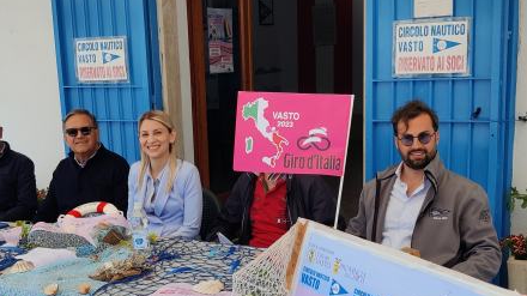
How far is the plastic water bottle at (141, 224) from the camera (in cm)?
302.1
